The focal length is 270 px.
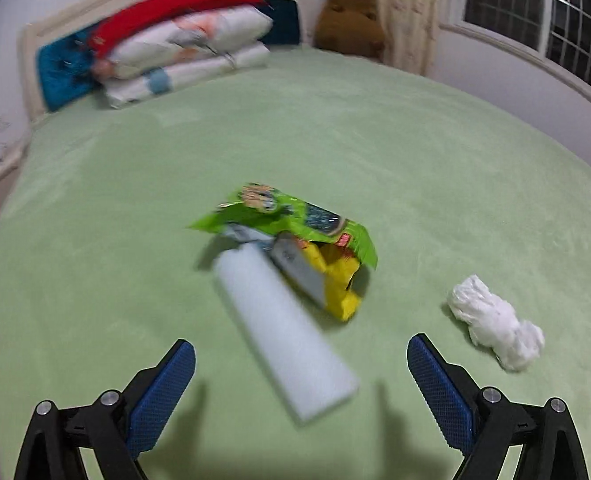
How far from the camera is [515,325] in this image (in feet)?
0.439

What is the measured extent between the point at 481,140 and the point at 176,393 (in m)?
0.653

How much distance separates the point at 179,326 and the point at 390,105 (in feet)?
2.063

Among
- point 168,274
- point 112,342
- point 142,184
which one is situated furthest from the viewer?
point 142,184

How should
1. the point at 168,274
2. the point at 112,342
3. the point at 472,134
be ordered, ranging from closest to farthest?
1. the point at 112,342
2. the point at 168,274
3. the point at 472,134

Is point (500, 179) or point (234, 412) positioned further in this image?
point (500, 179)

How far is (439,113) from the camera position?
57.3 cm

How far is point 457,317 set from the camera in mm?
167

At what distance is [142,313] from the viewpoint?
0.169m

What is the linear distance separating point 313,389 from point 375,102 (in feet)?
2.085

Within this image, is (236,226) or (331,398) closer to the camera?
(331,398)

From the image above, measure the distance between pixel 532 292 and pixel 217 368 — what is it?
0.278m

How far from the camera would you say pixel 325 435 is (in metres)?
0.116

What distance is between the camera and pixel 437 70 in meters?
1.509

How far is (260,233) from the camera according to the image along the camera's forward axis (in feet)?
0.595

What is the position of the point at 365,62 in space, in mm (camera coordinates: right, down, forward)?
(371, -992, 1236)

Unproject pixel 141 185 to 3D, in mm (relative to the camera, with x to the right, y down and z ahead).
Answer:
(-192, -73, 298)

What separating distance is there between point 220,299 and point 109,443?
0.459 ft

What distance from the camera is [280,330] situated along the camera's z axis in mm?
143

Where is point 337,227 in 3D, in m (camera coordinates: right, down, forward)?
(0.027, -0.008, 0.172)

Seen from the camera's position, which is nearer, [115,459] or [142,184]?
[115,459]

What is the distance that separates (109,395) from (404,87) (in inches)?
40.52

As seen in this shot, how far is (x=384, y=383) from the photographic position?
0.450 feet
